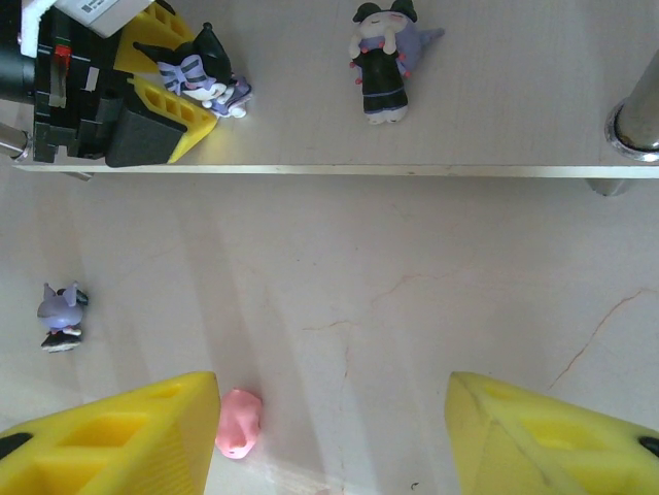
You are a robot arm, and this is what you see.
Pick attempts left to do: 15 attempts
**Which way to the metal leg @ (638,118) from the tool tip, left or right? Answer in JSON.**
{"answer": "right"}

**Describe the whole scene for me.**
The camera looks down past two gripper fingers at a pale, cracked surface, with a light-colored shelf or tabletop above it in the frame. Small figurines lie on both surfaces, and a smooth rounded lump sits near the left finger. Part of a black mechanical device shows in the upper left corner, and a metal post stands at the upper right.

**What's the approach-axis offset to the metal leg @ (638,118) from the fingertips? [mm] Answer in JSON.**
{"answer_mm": 96}

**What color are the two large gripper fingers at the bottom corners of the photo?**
They are yellow.

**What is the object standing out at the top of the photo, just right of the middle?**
A small doll-like figurine

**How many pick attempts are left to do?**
There are 15 attempts left to do.

